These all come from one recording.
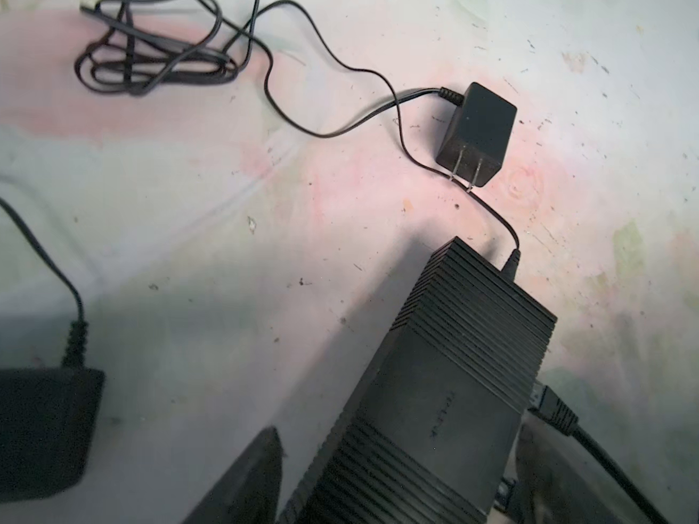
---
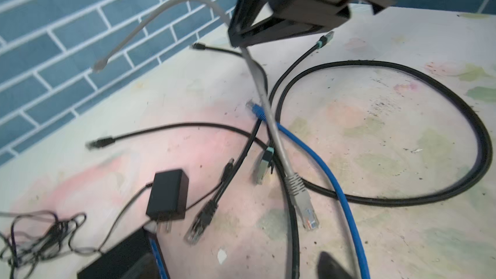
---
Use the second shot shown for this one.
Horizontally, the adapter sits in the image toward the left.
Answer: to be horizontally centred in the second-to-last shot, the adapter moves left.
